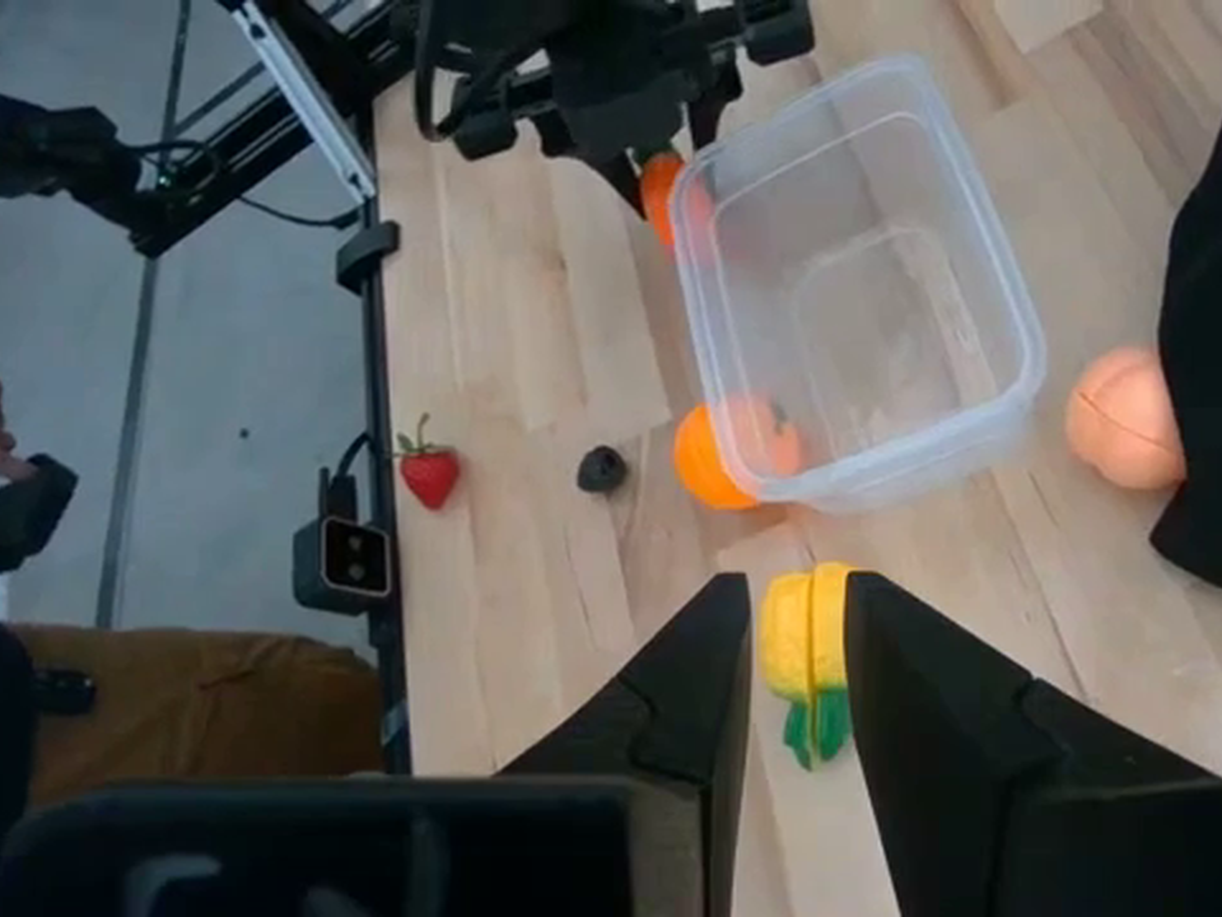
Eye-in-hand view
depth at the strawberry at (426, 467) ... 479 millimeters
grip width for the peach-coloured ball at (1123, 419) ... 39 millimeters
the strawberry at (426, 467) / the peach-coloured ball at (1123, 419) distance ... 369 millimeters
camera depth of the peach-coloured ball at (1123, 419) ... 291 millimeters
